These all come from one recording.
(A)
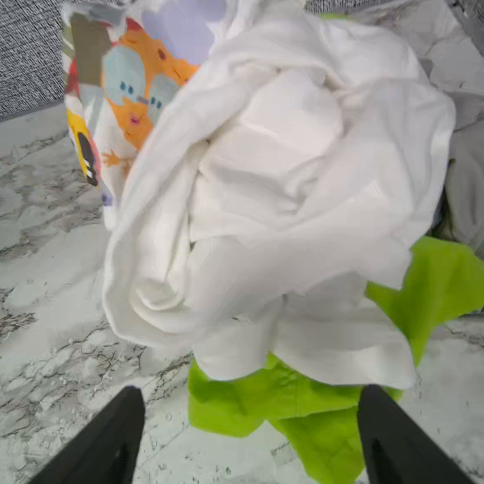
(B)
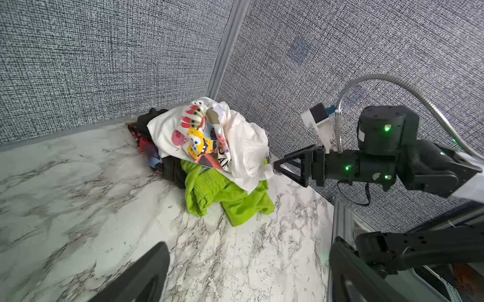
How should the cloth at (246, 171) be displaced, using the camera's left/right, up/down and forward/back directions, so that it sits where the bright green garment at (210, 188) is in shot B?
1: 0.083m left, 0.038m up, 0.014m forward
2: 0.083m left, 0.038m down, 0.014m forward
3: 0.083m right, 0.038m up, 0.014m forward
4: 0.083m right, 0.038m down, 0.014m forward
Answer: 2
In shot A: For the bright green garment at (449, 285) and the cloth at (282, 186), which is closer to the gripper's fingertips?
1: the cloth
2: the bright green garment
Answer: 1
